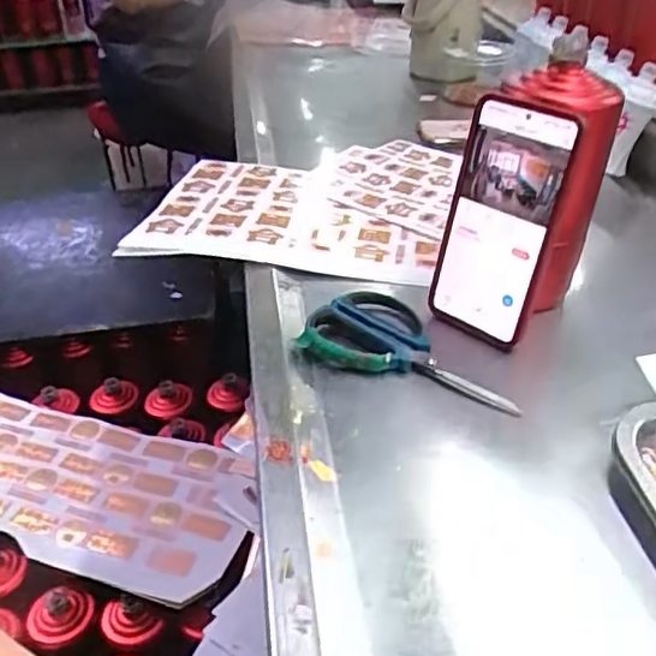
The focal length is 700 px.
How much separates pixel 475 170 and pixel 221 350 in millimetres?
850

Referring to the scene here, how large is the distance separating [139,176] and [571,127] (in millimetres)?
1527

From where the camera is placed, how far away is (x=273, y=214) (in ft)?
2.249

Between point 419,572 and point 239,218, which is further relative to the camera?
point 239,218

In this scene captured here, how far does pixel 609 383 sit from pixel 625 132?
0.457 m

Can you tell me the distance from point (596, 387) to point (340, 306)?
0.638 ft

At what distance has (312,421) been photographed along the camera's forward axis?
44.2cm

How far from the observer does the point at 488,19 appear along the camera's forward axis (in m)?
1.361

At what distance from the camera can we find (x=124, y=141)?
5.873 feet

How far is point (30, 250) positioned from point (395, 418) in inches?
49.13

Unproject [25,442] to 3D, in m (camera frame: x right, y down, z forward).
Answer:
(-0.436, 0.166, 1.008)

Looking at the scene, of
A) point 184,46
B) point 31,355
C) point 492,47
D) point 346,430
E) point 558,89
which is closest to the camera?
point 346,430

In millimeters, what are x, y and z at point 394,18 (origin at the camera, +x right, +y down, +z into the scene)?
(145, -671, 1513)

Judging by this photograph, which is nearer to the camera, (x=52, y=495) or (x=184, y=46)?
(x=52, y=495)

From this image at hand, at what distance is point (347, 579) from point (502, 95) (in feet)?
1.118

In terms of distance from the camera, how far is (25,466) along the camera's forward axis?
976mm

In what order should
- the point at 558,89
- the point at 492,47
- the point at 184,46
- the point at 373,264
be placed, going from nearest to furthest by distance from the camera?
1. the point at 558,89
2. the point at 373,264
3. the point at 492,47
4. the point at 184,46

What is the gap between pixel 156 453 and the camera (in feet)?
3.213

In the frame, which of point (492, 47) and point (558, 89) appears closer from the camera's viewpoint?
point (558, 89)

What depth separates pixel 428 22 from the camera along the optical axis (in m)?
1.127

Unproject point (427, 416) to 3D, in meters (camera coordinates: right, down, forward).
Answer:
(0.065, 0.058, 0.456)

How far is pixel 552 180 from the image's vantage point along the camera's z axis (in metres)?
0.465

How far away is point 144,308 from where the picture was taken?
1.322 meters
